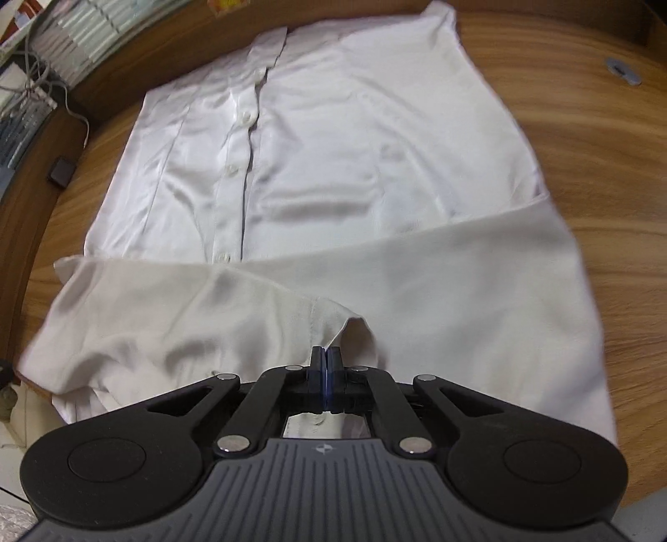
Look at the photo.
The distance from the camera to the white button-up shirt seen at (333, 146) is 26.0 cm.
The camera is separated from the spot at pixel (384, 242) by 20.3 cm.
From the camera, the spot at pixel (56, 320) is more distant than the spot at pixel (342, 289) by 9.2 cm.
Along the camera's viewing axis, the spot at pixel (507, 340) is 15.5 cm out.
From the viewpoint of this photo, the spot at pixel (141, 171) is 36.3 cm away.
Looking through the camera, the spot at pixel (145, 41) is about 37.9 cm away.
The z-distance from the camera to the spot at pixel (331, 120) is 27.3 cm.
